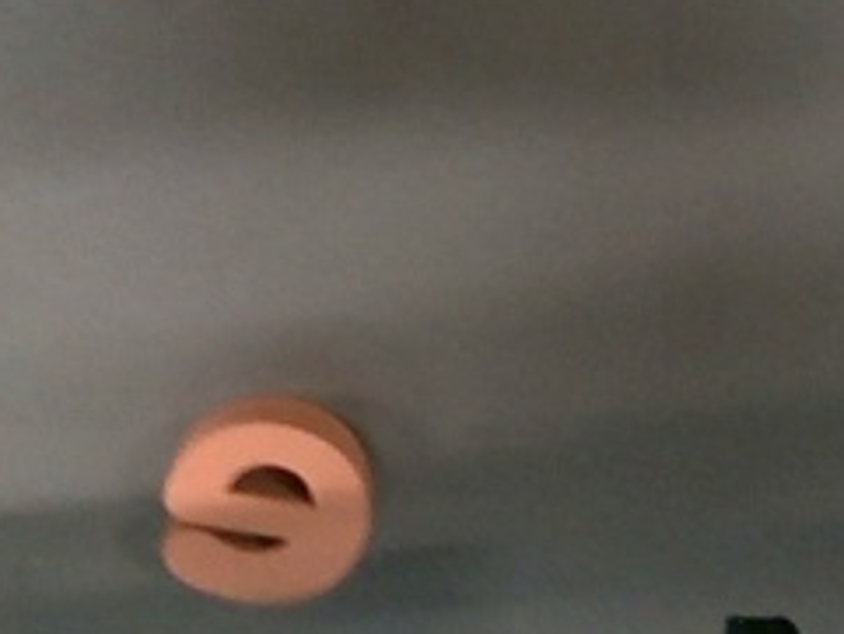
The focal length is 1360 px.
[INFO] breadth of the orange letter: 2.5 centimetres
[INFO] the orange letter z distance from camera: 16.8 centimetres
